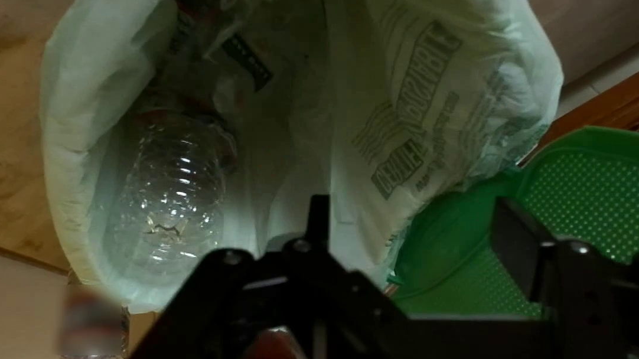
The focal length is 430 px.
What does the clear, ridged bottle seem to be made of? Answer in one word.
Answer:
Plastic
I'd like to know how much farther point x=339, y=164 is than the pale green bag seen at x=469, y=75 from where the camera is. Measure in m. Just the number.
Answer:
0.085
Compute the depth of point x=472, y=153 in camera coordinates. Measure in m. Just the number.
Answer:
0.213
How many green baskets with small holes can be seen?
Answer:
There is one green basket with small holes.
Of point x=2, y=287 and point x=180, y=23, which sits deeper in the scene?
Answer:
point x=2, y=287
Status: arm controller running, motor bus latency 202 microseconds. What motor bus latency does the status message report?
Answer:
The reported motor bus latency is 202 microseconds.
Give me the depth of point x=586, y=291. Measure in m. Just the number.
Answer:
0.094
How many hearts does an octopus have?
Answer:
An octopus has three hearts.
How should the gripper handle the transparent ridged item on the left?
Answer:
Grip it gently around its sides so that it doesn't get crushed.
